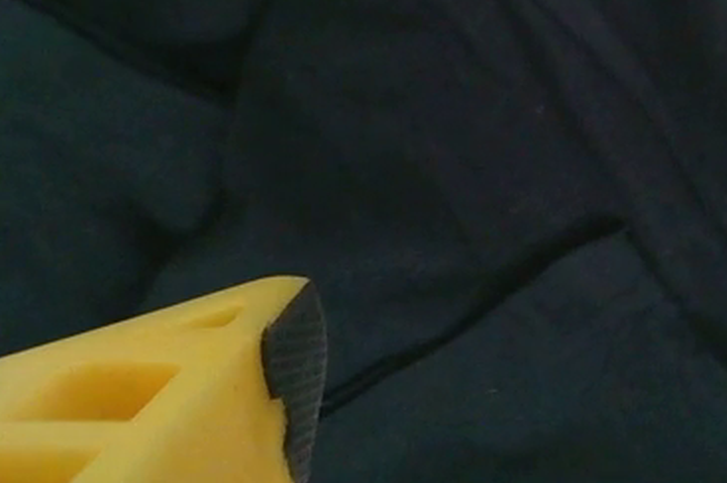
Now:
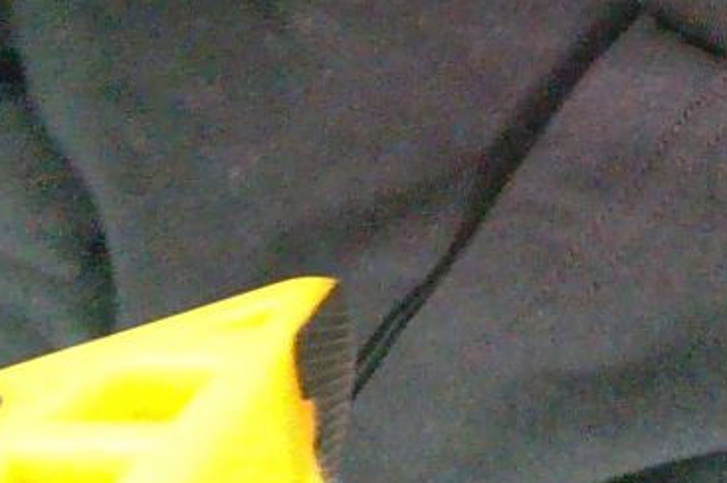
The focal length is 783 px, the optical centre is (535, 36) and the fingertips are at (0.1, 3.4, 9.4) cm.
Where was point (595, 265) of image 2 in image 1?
[535, 368]
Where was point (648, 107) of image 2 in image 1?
[600, 281]
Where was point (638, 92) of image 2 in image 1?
[599, 270]
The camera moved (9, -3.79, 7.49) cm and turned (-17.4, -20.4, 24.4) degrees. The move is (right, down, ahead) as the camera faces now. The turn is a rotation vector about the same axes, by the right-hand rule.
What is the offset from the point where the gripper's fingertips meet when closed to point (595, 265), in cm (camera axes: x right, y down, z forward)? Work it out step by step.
In image 1: (535, 368)
Lens distortion: small
Corrected for the turn = (535, 368) rotated by (17.4, 20.4, -24.4) degrees = (902, 45)
Disparity in x = 902 − 595 = 307 px
Pixels from centre = 902 − 535 = 367 px
Depth = (focal length × move right − pixels from centre × move ahead) ÷ disparity = (783 × 9 − 367 × 7.49) ÷ 307 = (7047 − 2748.83) ÷ 307 = 4298.17 ÷ 307 = 14.0 cm
Right of the camera = (x − centre x) × depth ÷ focal length = (595 − 535) × 14.0 ÷ 783 = 1.1 cm
Down from the camera = (y − centre y) × depth ÷ focal length = (265 − 36) × 14.0 ÷ 783 = 4.1 cm
Offset = (right, down, depth) − fingertips = (1.1, 4.1, 14.0) − (0.1, 3.4, 9.4) = (1.0, 0.7, 4.6) cm
Between the fingers? no
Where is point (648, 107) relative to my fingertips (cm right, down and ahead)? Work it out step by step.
In image 1: (600, 281)
Lens distortion: small
Corrected for the turn = (600, 281) rotated by (17.4, 20.4, -24.4) degrees = (942, -61)
Disparity in x = 942 − 648 = 294 px
Pixels from centre = 942 − 535 = 407 px
Depth = (focal length × move right − pixels from centre × move ahead) ÷ disparity = (783 × 9 − 407 × 7.49) ÷ 294 = (7047 − 3048.43) ÷ 294 = 3998.57 ÷ 294 = 13.6 cm
Right of the camera = (x − centre x) × depth ÷ focal length = (648 − 535) × 13.6 ÷ 783 = 2.0 cm
Down from the camera = (y − centre y) × depth ÷ focal length = (107 − 36) × 13.6 ÷ 783 = 1.2 cm
Offset = (right, down, depth) − fingertips = (2.0, 1.2, 13.6) − (0.1, 3.4, 9.4) = (1.9, -2.2, 4.2) cm
Between the fingers? no
